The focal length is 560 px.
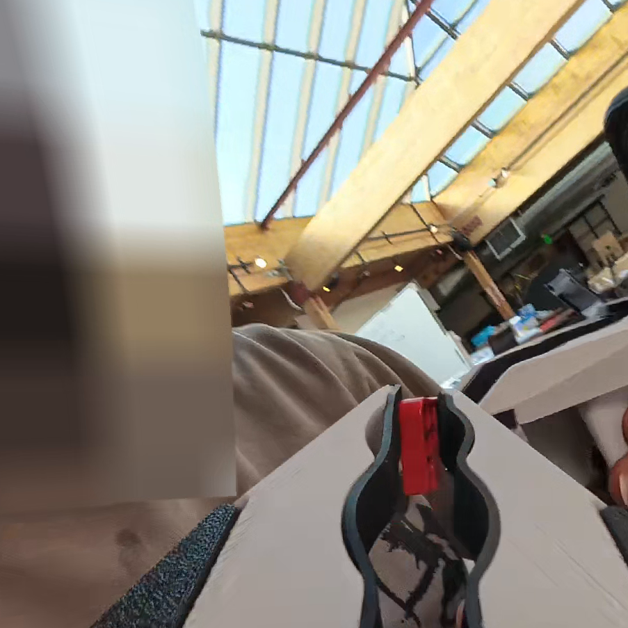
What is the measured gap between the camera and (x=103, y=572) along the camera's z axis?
10.81 inches

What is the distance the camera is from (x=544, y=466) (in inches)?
3.76

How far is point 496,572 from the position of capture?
0.072 meters

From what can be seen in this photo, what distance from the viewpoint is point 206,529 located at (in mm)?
89

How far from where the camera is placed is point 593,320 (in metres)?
0.218

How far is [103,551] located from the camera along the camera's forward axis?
28.2 centimetres

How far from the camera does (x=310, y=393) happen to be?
427mm
